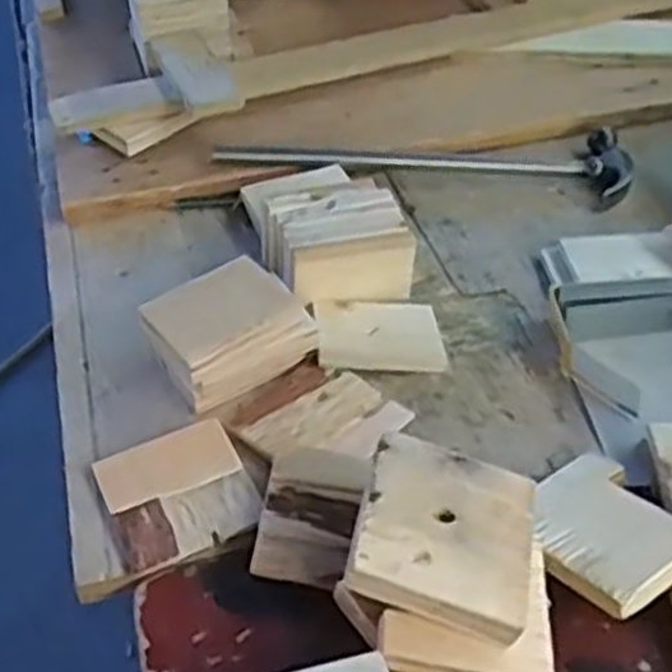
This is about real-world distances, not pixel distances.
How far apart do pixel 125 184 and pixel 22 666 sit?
658 millimetres

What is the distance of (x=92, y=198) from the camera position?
77.3 centimetres

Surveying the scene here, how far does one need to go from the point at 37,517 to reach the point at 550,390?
2.750 ft

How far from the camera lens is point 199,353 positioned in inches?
23.12

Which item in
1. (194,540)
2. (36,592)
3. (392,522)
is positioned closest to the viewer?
(392,522)

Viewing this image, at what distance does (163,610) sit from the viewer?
20.86 inches

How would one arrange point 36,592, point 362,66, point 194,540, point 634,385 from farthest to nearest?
point 36,592 → point 362,66 → point 634,385 → point 194,540

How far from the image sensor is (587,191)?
0.800 m

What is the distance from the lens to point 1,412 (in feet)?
4.455

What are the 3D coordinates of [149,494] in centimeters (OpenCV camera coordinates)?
(-11.6, 9.7, 57.7)

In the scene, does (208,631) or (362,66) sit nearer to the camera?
(208,631)

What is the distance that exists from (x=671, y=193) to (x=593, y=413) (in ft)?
0.834

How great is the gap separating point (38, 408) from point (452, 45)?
0.800 metres

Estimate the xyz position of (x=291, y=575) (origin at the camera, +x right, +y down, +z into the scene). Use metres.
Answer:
(-0.026, 0.132, 0.527)

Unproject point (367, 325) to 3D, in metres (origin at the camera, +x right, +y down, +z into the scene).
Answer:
(0.022, -0.008, 0.676)

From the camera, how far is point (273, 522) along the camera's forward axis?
545 mm

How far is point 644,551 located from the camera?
0.525m

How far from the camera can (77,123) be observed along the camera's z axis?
80.0 cm

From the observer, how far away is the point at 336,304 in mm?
692

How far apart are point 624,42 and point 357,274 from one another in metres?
0.457

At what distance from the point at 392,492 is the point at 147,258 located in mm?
338

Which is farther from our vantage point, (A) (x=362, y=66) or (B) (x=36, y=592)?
(B) (x=36, y=592)
